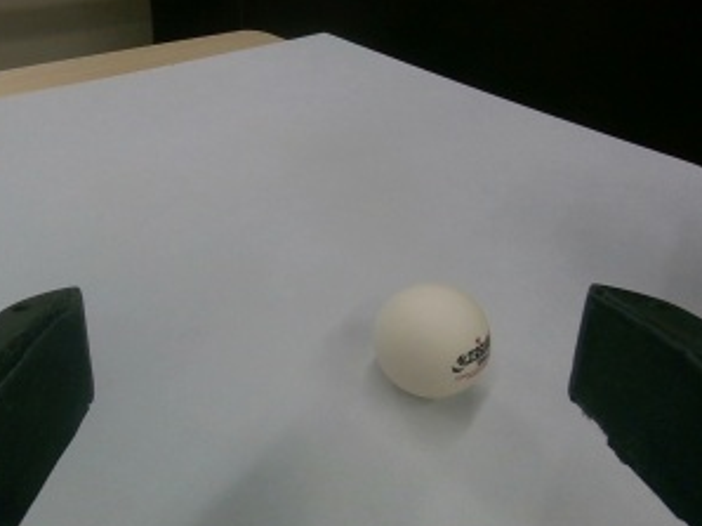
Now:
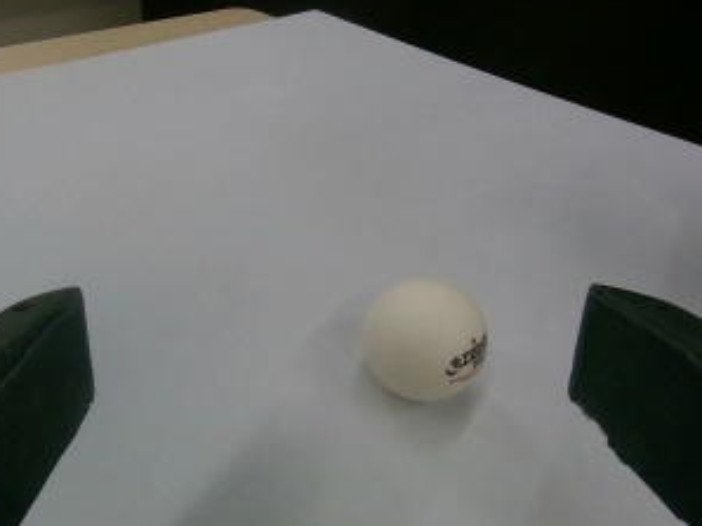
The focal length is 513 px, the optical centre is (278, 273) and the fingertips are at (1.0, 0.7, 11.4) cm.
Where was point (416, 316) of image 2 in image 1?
[424, 318]
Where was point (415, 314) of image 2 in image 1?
[423, 316]
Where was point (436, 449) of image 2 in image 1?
[443, 444]
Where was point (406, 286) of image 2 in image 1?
[414, 292]
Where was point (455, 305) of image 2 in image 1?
[461, 308]
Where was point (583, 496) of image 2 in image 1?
[582, 490]
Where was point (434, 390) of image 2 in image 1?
[441, 387]
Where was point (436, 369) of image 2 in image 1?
[443, 366]
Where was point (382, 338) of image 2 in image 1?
[391, 339]
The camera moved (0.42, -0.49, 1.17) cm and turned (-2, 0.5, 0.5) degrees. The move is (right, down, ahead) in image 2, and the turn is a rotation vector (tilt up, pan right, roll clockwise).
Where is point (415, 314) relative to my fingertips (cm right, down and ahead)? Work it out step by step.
Match in image 1: (423, 316)
Lens distortion: small
Corrected for the turn = (423, 316) rotated by (2, -0.5, -0.5) degrees = (418, 297)
Parallax in y = 297 - 314 = -17 px
Pixels from centre = 297 - 273 = 24 px
Depth = (focal length × move down - pixels from centre × move ahead) / parallax = (513 × (-0.49) - 24 × 1.17) / (-17) = (-251.37 - 28.08) / (-17) = -279.45 / (-17) = 16.4 cm
Right of the camera = (x - centre x) × depth / focal length = (415 - 278) × 16.4 / 513 = 4.4 cm
Down from the camera = (y - centre y) × depth / focal length = (314 - 273) × 16.4 / 513 = 1.3 cm
From the fingertips = (right, down, depth) - fingertips = (4.4, 1.3, 16.4) - (1.0, 0.7, 11.4) = (3.4, 0.6, 5.0) cm
Would closing now pinch that exact spot? no
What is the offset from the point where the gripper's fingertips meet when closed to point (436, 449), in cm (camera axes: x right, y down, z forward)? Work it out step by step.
Match in image 1: (443, 444)
Lens distortion: small
Corrected for the turn = (443, 444) rotated by (2, -0.5, -0.5) degrees = (438, 422)
Parallax in y = 422 - 449 = -27 px
Pixels from centre = 422 - 273 = 149 px
Depth = (focal length × move down - pixels from centre × move ahead) / parallax = (513 × (-0.49) - 149 × 1.17) / (-27) = (-251.37 - 174.33) / (-27) = -425.7 / (-27) = 15.8 cm
Right of the camera = (x - centre x) × depth / focal length = (436 - 278) × 15.8 / 513 = 4.9 cm
Down from the camera = (y - centre y) × depth / focal length = (449 - 273) × 15.8 / 513 = 5.4 cm
From the fingertips = (right, down, depth) - fingertips = (4.9, 5.4, 15.8) - (1.0, 0.7, 11.4) = (3.9, 4.7, 4.4) cm
Would closing now pinch that exact spot? no
